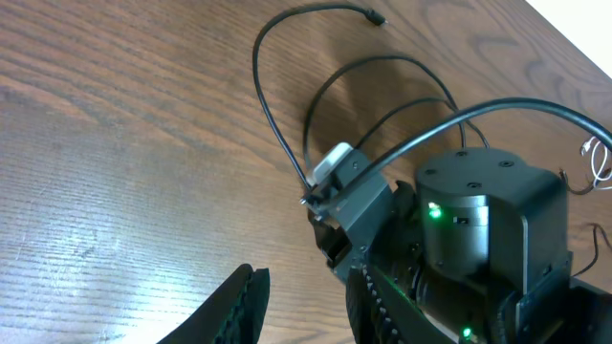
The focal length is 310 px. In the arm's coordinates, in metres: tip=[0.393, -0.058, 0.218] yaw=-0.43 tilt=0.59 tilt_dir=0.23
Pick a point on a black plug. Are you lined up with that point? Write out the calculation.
Black plug: at (375, 17)
Where the gripper would land: (195, 183)
Gap right in the image: about 0.199 m
Gap up in the image: about 0.185 m
Image right, in the arm's axes = (cos(yaw), sin(yaw)) = (cos(-0.43), sin(-0.43)) = (0.909, -0.417)
Image up, in the arm's axes = (-sin(yaw), cos(yaw)) = (0.417, 0.909)
Move = gap right * image right + gap up * image up = 0.199 * (0.909, -0.417) + 0.185 * (0.417, 0.909) = (0.258, 0.085) m
Goal = tip + move = (0.393, -0.058) + (0.258, 0.085) = (0.651, 0.027) m
Length of the move = sqrt(0.258^2 + 0.085^2) = 0.272 m
Lined up (within 0.02 m)? 0.272 >= 0.02, so no
